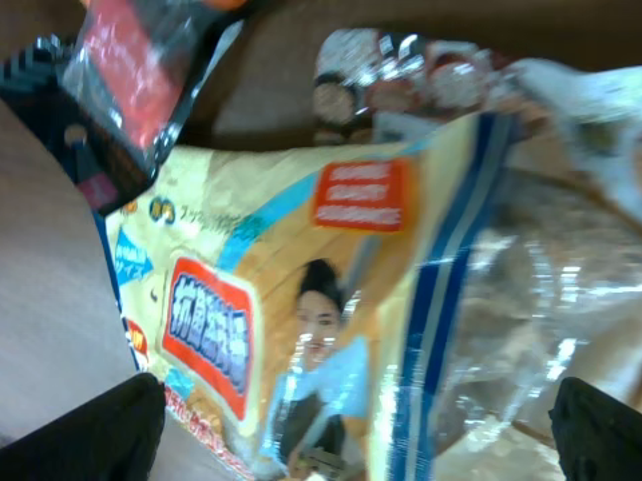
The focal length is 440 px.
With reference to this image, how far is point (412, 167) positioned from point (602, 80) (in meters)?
0.058

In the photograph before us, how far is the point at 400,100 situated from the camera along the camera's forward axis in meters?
0.146

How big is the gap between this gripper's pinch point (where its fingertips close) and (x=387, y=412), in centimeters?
2.5

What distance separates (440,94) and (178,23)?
0.329 ft

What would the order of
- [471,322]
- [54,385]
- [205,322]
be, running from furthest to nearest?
[54,385] → [205,322] → [471,322]

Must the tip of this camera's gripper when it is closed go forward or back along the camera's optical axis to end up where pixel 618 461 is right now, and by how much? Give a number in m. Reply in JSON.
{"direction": "back", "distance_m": 0.026}

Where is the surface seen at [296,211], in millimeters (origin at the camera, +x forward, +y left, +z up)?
(119, 6, 8)

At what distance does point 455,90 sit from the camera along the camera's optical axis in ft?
0.431

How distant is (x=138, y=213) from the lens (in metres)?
0.218

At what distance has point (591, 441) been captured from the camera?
7.6cm

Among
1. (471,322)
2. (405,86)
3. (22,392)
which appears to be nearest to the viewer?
(471,322)

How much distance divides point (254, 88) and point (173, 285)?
9.2cm

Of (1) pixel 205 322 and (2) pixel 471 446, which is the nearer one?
(2) pixel 471 446

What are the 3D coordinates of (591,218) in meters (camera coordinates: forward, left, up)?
(0.109, -0.072, 0.006)

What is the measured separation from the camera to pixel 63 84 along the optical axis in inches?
7.88

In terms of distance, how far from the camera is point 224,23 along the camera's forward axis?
0.543 feet

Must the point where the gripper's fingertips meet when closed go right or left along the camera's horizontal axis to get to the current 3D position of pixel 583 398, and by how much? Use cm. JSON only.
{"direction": "right", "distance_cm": 4.3}

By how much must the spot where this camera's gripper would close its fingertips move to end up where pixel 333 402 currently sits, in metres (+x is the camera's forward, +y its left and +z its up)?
(0.024, 0.004, -0.009)

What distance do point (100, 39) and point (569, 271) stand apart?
18.5 centimetres

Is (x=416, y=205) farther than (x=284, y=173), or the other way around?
(x=284, y=173)

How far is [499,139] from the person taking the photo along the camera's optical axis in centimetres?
9.6

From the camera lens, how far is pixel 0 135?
0.294 meters

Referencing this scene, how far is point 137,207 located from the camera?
0.716 feet

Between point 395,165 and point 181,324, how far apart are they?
0.416 ft

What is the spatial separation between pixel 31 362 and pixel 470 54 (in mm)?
401

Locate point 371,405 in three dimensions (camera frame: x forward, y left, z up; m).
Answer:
(0.115, -0.014, -0.044)

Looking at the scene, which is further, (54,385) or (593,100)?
(54,385)
